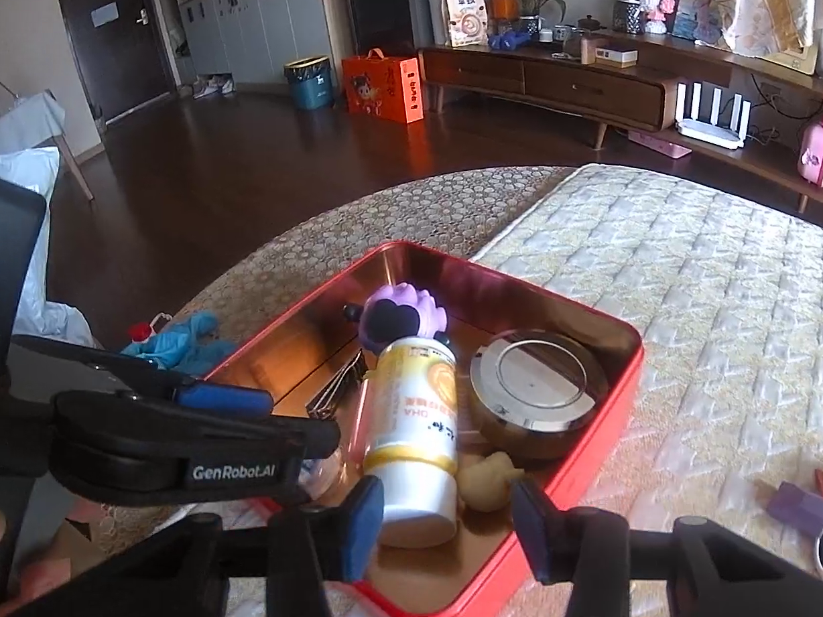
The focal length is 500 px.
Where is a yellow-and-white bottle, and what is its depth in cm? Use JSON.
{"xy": [414, 425], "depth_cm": 22.9}
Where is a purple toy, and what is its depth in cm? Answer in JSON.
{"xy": [404, 317], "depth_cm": 28.2}
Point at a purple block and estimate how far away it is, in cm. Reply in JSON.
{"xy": [796, 505], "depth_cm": 21.5}
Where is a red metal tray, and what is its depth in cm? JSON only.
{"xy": [622, 384], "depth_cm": 22.3}
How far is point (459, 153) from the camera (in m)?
1.787
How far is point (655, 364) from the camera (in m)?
0.312
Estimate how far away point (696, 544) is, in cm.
7.7
